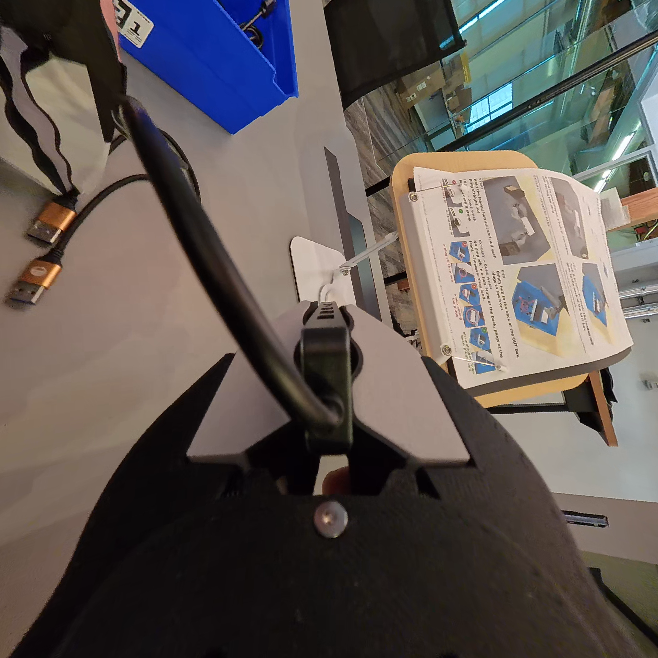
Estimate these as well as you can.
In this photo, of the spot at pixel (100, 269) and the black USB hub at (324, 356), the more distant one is the spot at pixel (100, 269).
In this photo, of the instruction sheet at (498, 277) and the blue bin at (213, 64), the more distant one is the instruction sheet.
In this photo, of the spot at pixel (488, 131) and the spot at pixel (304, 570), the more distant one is the spot at pixel (488, 131).
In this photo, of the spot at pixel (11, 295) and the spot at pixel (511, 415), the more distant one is the spot at pixel (511, 415).
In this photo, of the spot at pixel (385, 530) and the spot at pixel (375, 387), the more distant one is the spot at pixel (375, 387).
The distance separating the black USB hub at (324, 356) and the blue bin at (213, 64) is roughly 36.0 cm.
